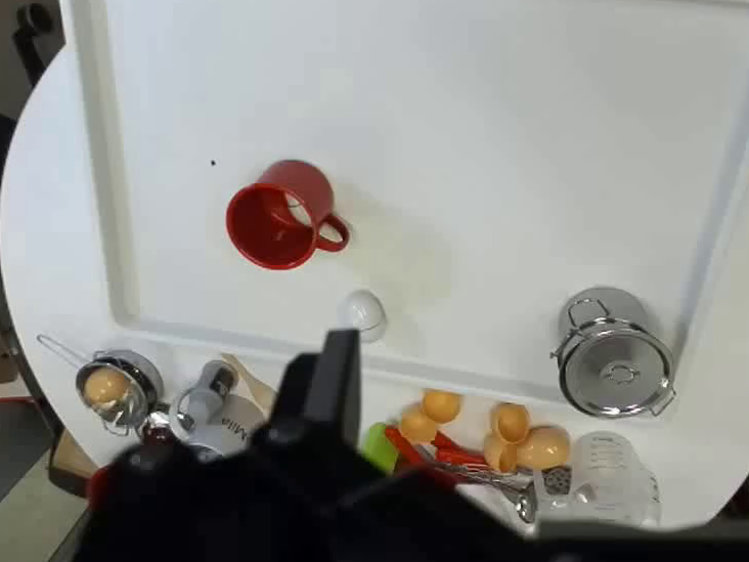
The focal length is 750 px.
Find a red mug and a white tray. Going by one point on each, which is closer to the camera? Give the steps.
Red mug: pixel (280, 227), depth ≈ 76.7 cm
White tray: pixel (480, 111), depth ≈ 69.3 cm
Comparison: 69.3 < 76.7
Answer: white tray
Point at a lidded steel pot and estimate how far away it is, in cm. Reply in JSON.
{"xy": [618, 370], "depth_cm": 69.3}
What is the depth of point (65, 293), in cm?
90.6
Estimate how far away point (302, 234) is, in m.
0.767
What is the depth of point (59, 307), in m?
0.918
